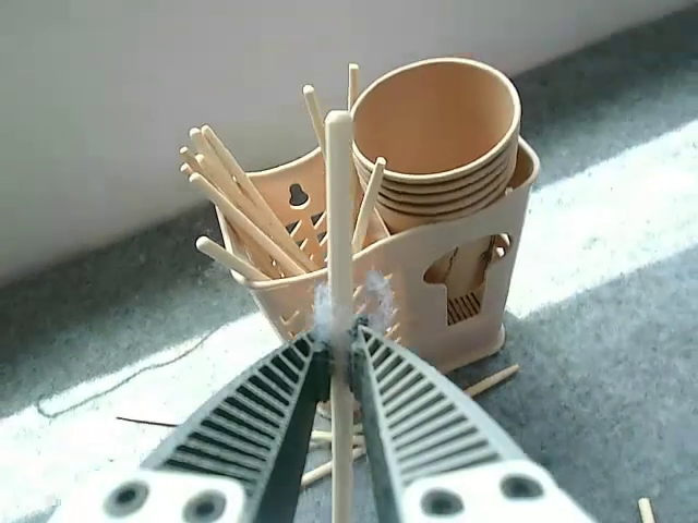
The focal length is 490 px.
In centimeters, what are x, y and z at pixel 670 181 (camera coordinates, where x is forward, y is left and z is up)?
(40.6, -26.5, 6.6)

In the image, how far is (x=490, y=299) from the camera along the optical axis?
11.28 inches

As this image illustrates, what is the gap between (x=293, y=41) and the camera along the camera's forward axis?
408 mm

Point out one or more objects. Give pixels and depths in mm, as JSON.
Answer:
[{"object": "beige basket", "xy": [458, 295], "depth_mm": 288}]

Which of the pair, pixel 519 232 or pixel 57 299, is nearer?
pixel 519 232

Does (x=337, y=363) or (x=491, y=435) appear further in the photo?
(x=337, y=363)

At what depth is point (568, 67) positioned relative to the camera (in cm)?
51.7

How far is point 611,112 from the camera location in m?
0.466

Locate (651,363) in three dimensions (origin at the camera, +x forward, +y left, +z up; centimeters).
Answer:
(31.9, -19.6, -6.6)

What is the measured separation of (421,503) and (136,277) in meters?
0.417

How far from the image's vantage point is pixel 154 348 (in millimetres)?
390

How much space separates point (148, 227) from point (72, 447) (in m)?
0.208

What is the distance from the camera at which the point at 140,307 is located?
41.7cm

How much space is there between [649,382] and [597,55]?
37.0 centimetres

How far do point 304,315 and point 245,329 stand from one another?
0.165m

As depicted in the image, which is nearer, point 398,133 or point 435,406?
point 435,406

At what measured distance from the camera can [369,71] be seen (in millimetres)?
457

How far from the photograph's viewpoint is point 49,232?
444 mm
